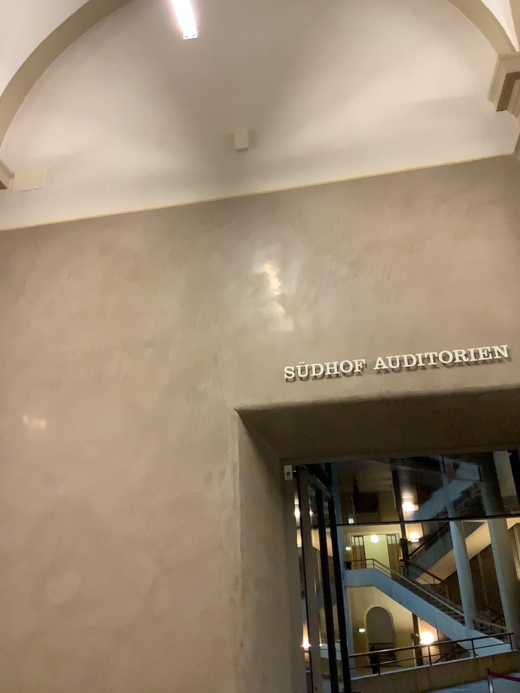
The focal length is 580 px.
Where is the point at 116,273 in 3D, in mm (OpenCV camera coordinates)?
(-936, -433, 3795)

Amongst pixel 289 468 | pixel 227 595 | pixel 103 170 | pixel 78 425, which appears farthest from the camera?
pixel 103 170

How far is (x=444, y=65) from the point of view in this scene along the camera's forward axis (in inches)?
156

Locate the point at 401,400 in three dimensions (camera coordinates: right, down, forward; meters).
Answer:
(0.78, 0.34, 3.17)

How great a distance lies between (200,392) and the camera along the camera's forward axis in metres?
3.36

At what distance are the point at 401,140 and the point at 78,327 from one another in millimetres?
2420

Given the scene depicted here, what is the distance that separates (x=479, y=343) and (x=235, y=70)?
8.93 ft

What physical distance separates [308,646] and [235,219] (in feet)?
8.76

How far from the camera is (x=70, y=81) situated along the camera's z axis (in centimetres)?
464

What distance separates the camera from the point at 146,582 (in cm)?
299

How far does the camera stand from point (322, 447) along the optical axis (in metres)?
3.58

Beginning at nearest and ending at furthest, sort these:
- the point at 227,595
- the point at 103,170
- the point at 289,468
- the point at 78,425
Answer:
the point at 227,595
the point at 78,425
the point at 289,468
the point at 103,170

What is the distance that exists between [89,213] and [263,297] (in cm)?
145

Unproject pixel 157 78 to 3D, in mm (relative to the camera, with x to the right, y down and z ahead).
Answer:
(-784, -2010, 4449)

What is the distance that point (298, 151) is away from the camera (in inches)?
154

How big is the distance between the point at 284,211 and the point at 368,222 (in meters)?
0.55

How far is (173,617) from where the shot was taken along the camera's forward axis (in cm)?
290

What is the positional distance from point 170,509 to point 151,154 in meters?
2.49

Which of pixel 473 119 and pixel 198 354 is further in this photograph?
pixel 473 119

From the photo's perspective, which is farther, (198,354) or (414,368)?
(198,354)

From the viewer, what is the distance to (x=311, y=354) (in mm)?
3328

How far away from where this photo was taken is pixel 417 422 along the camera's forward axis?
3.34 metres

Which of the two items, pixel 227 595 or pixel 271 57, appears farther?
pixel 271 57
